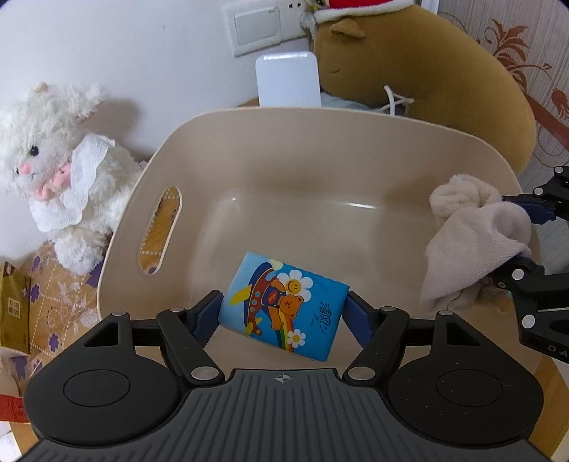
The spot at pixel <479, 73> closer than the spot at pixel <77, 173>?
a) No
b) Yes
a)
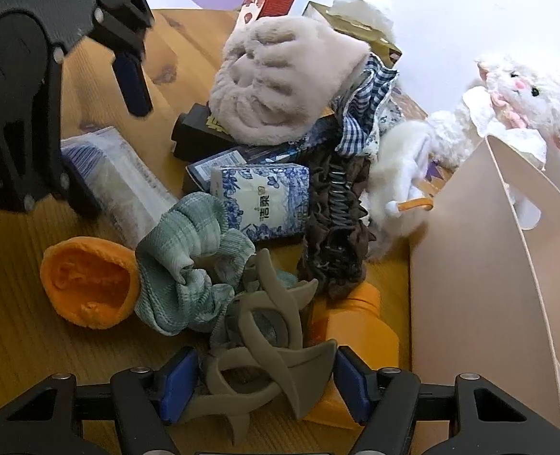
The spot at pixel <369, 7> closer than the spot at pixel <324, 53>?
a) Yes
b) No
b)
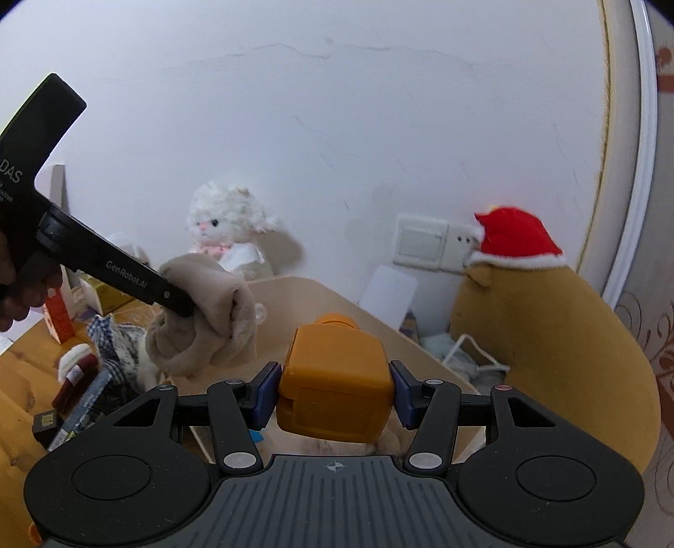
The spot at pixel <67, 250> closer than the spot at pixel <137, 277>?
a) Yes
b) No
a)
